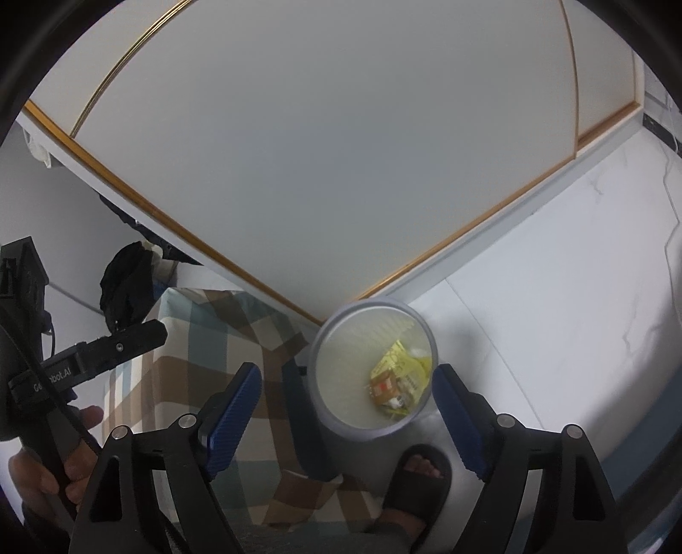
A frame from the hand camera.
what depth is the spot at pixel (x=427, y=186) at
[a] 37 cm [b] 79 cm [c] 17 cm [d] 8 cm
[a]

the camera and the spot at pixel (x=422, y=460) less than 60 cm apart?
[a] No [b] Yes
[b]

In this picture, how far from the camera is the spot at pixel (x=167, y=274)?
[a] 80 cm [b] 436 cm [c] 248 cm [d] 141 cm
[d]

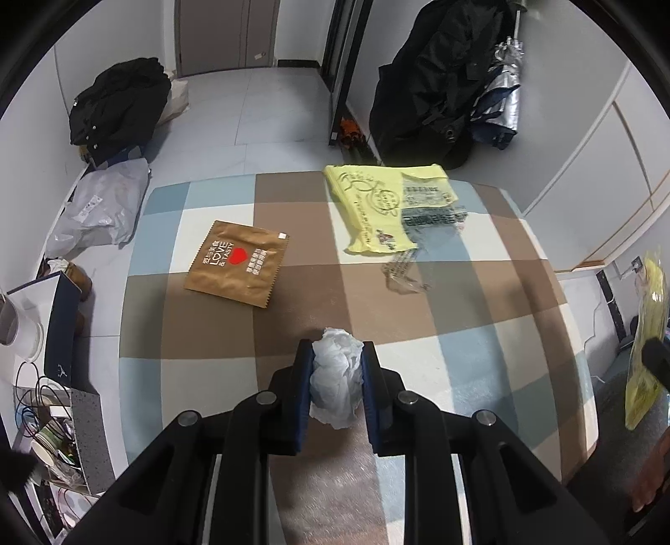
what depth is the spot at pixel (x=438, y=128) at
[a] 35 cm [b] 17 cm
[a]

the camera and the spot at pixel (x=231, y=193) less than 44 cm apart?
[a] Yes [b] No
[a]

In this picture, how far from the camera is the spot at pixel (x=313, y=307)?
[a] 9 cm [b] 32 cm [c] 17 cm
[c]

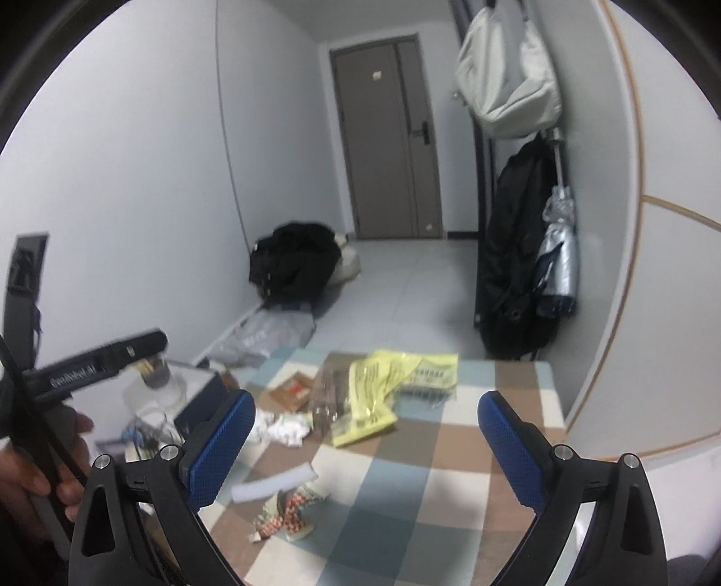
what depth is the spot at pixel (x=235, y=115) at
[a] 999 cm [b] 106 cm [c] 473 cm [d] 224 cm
[b]

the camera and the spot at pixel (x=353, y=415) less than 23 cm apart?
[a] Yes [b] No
[b]

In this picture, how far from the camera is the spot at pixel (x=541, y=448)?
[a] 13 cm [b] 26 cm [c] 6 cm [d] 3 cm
[c]

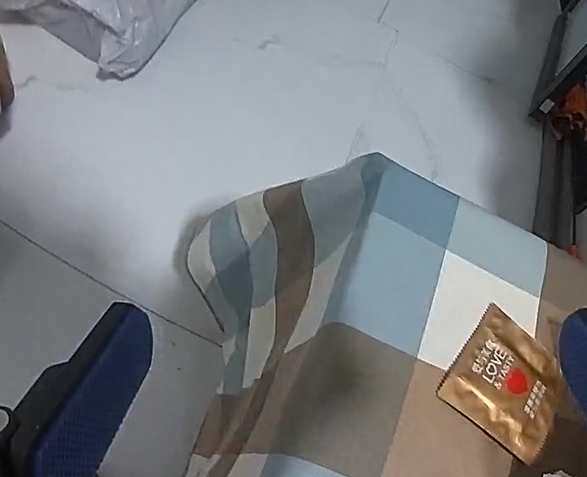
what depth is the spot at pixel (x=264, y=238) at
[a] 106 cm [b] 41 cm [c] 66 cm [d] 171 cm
[b]

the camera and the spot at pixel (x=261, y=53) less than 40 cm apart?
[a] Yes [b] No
[b]

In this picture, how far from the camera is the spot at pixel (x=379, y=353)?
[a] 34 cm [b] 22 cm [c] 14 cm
[b]

